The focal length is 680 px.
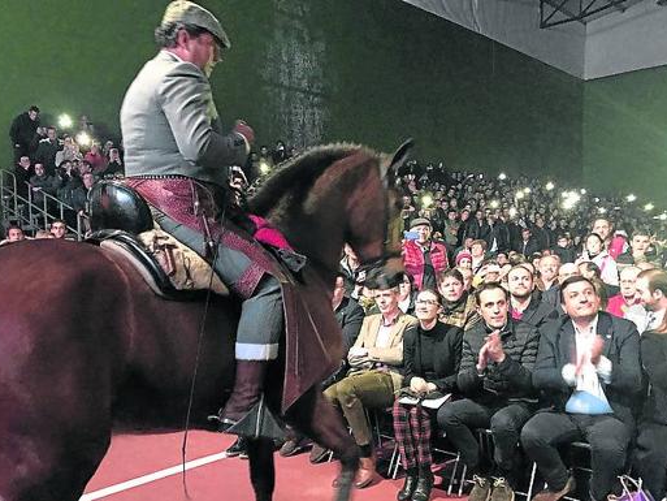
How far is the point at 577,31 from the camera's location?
20897mm

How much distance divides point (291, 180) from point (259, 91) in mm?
9857

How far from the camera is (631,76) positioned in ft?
67.4

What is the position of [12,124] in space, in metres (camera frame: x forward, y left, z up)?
(9.57, 4.55, 1.79)

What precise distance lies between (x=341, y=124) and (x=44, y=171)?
6.03 metres

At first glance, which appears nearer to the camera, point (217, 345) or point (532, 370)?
point (217, 345)

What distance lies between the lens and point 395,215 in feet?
10.2

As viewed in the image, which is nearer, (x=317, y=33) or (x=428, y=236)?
(x=428, y=236)

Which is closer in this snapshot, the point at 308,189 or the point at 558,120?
the point at 308,189

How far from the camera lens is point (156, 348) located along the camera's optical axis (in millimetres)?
2207

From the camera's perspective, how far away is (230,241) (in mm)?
2462

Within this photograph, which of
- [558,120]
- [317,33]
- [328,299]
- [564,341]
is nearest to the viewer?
[328,299]

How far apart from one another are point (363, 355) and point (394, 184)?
1946mm

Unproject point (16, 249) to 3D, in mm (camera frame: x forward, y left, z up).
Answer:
(2101, 986, 4)

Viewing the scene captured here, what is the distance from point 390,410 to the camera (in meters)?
4.41

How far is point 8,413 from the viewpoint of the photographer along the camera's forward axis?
1.90m

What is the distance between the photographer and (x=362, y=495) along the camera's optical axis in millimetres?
4114

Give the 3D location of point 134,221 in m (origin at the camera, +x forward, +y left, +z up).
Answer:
(2.35, 0.69, 0.10)

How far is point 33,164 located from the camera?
31.6ft

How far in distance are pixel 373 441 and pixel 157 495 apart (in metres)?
1.53

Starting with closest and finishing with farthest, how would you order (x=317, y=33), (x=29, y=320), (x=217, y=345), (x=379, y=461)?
(x=29, y=320) → (x=217, y=345) → (x=379, y=461) → (x=317, y=33)

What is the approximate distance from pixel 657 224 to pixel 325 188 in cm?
1734

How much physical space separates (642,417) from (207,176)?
255 centimetres
